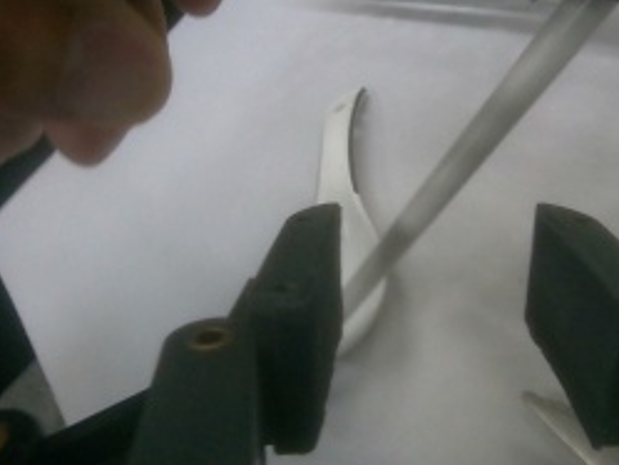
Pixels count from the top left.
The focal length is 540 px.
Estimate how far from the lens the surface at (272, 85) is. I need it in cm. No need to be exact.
Roughly 29 centimeters.

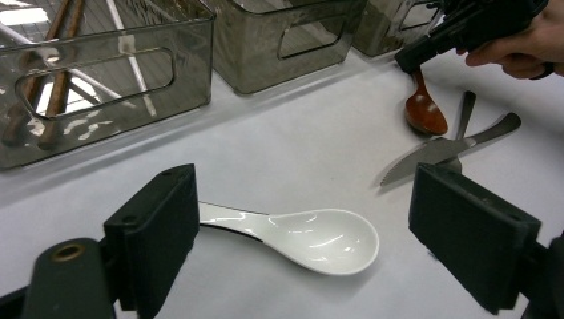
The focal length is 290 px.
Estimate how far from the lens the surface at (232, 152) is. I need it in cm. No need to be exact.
Roughly 22 centimeters.

